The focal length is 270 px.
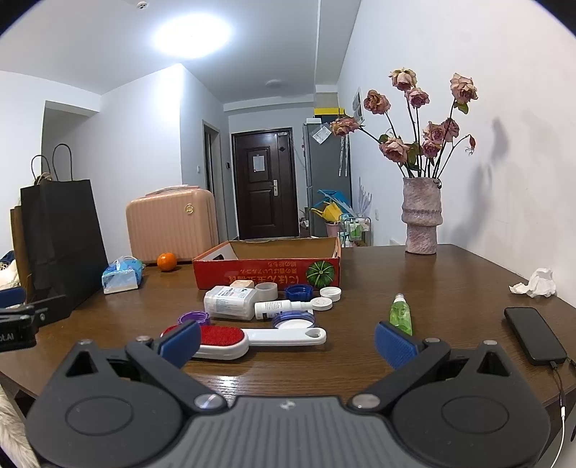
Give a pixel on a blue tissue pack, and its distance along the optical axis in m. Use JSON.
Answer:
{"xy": [121, 275], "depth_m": 0.580}

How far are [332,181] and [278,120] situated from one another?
226.0 cm

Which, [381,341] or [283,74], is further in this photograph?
[283,74]

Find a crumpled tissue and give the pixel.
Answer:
[536, 283]

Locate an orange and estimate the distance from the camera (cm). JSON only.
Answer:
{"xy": [166, 261], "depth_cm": 73.3}

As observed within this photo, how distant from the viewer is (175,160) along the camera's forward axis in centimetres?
270.4

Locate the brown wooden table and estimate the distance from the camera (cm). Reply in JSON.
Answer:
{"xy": [450, 288], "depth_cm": 48.8}

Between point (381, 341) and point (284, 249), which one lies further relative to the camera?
point (284, 249)

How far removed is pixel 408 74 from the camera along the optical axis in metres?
0.53

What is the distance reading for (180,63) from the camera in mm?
2390

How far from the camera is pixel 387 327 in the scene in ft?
0.38

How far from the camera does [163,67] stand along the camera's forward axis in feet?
7.85

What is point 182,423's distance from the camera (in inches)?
1.82

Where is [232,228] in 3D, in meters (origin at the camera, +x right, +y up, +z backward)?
(-1.063, 0.571, -4.837)

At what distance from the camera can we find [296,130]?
14.984 ft

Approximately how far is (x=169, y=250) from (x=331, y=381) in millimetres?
702

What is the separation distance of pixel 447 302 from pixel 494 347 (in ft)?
1.39

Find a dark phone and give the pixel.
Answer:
(535, 335)

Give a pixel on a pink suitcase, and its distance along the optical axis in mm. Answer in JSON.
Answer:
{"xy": [171, 223], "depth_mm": 779}

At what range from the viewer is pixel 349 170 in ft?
10.20

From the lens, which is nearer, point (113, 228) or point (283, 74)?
point (113, 228)

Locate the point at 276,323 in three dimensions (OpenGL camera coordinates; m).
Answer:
(-0.021, -0.099, -0.407)

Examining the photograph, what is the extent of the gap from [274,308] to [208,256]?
0.28m
